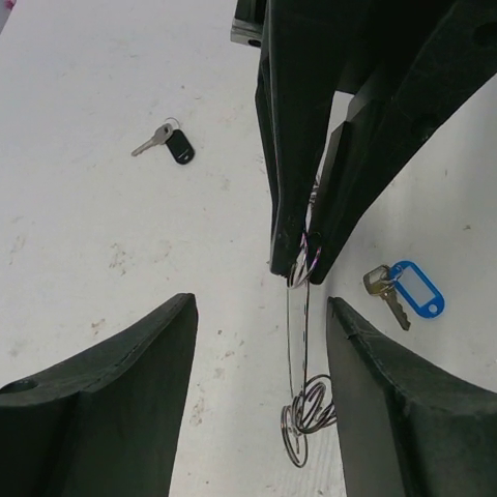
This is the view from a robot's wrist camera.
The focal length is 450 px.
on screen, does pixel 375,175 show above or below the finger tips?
Above.
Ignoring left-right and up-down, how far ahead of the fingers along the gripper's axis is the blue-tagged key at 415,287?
111 millimetres.
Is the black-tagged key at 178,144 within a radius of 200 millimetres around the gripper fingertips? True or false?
False.
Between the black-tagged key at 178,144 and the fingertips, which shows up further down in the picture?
The fingertips.
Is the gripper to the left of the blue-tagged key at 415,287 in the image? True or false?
True.
